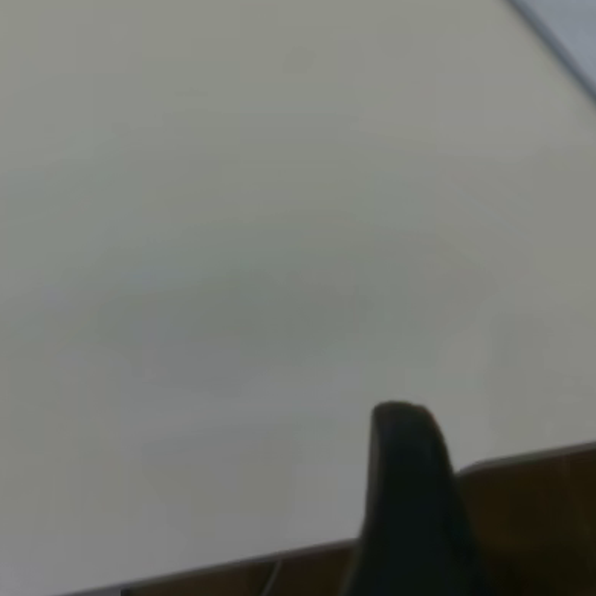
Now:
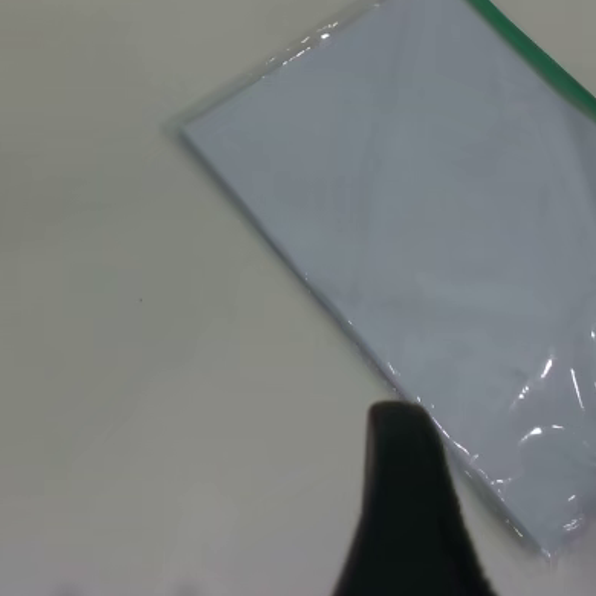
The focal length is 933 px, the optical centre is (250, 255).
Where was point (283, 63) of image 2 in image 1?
out of view
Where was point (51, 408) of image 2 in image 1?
[266, 63]
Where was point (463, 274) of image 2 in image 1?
out of view
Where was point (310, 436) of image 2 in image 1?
[490, 105]
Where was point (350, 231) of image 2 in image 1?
out of view
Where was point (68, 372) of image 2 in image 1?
[282, 39]
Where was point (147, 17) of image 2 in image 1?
out of view
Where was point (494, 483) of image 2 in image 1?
out of view
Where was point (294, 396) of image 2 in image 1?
[478, 74]
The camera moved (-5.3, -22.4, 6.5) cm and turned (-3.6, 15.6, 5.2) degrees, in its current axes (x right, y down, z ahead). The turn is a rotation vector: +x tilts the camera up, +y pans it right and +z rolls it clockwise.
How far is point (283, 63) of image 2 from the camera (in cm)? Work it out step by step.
In image 1: out of view, so can't triangulate
Depth by eye: about 57.8 cm
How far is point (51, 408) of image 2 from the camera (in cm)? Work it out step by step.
In image 1: (266, 63)
Lens distortion: small
Corrected for the turn = (266, 63) rotated by (3.6, -15.6, -5.2) degrees = (-16, 4)
Parallax in y = 4 - 408 = -404 px
Pixels from centre = 4 - 255 = -251 px
Depth = (focal length * move down - pixels from centre * move ahead) / parallax = (933 * (-22.4) - (-251) * 6.5) / (-404) = (-20899.2 - (-1631.5)) / (-404) = -19267.7 / (-404) = 47.7 cm
